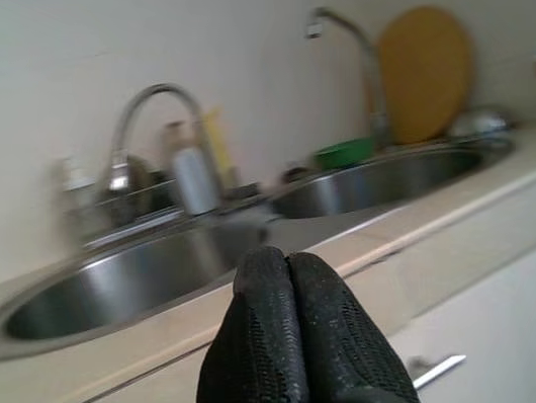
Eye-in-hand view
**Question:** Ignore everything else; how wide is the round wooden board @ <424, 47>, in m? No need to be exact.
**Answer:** 0.19

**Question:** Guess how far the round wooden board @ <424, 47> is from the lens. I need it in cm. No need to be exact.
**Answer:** 87

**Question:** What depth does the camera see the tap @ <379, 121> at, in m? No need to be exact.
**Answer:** 0.94

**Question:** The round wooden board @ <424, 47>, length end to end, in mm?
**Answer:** 273

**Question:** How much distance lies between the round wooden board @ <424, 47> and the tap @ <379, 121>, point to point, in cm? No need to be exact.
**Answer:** 17

